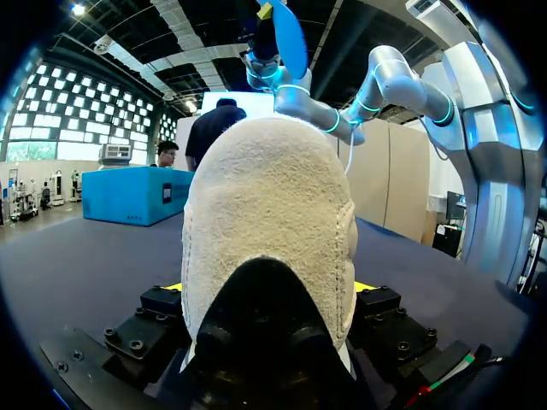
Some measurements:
- Compare the depth of point <410, 190> and point <322, 190>. Which is farther?
- Point <410, 190>.
- Measure how much further back point <268, 84> is relative to point <187, 240>. Measure in centimetres. Roughly is fine. Say it as you would aloud.
- Forty-one centimetres.
- how far is it point <340, 172> to point <187, 240>
Measure in centimetres. Roughly is fine. Say it as you would aloud.
- Six centimetres.
- What's the depth to point <340, 172>? Measure in centimetres. Roughly is fine. Say it as you would aloud.
- Seven centimetres.
- Length of the straight line joining point <322, 190> and point <410, 190>? Measure in centimetres. Roughly is fine. Say it as you would aloud.
- Two hundred eighty-seven centimetres.
- distance from camera to point <191, 208>? Measure in centimetres. Roughly is fine. Say it as you would aloud.
- Six centimetres.
- How far is point <338, 297> from me, looking through this camera? Measure in centimetres. Roughly is fine. Say it as you would aloud.
- Five centimetres.
